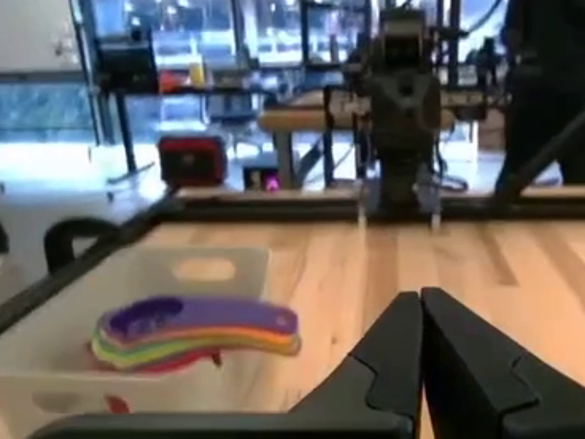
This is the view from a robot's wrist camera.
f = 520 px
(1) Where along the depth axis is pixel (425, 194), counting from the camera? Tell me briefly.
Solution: 71.9 centimeters, roughly.
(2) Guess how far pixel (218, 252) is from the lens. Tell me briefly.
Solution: Roughly 47.6 centimeters from the viewpoint.
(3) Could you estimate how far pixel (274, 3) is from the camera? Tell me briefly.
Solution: 382.5 centimeters.
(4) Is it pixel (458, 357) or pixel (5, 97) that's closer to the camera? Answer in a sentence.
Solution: It's pixel (458, 357).
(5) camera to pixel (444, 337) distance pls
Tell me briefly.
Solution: Close to 7.9 centimeters.
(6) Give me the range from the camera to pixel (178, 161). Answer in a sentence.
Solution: The depth is 349.4 centimeters.
